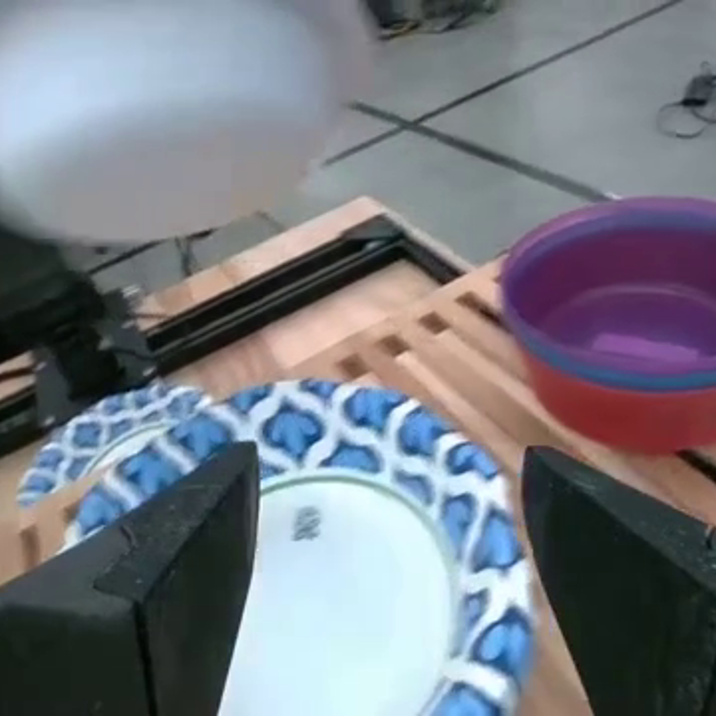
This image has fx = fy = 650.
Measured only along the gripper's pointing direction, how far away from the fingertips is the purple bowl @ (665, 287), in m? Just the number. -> 0.207
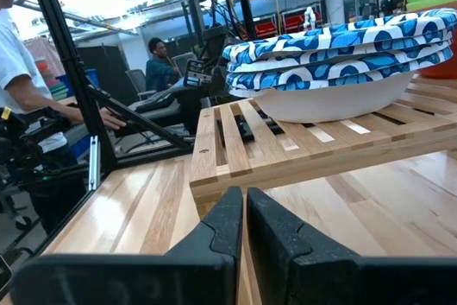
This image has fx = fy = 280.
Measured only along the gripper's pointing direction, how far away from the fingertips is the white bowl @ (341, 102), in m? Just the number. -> 0.116
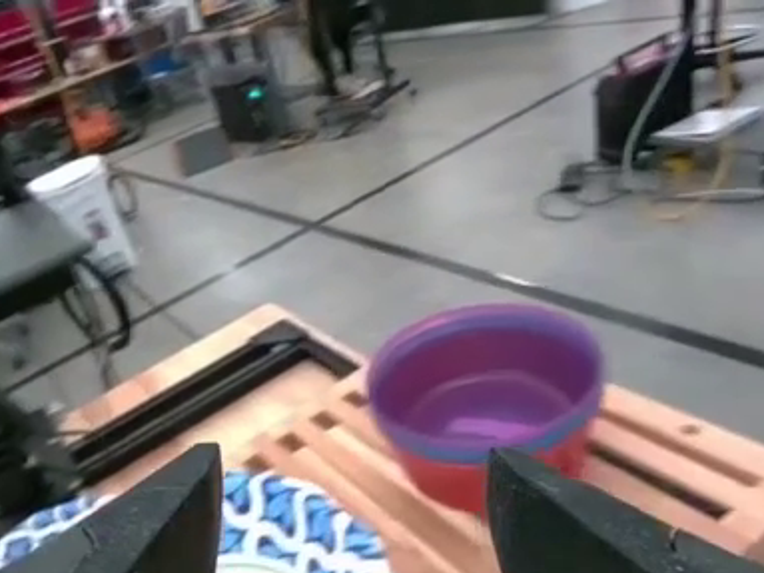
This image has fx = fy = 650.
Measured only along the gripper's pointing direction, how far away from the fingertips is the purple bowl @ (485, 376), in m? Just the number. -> 0.263
